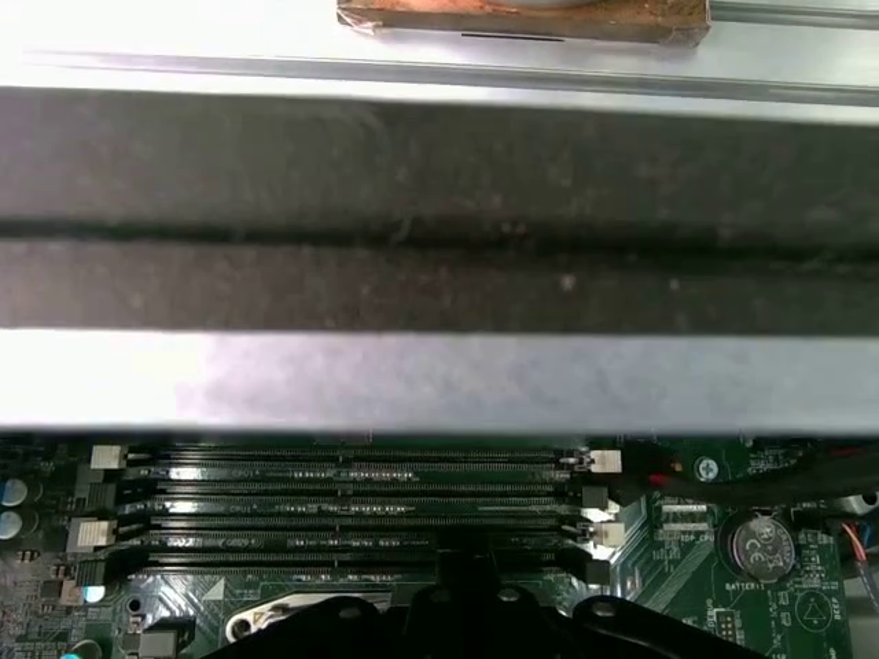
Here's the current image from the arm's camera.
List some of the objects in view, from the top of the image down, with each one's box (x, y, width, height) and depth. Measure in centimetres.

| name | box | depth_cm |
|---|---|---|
| gray metal bar | [0, 331, 879, 103] | 2.8 |
| green computer motherboard | [0, 437, 852, 222] | 16.4 |

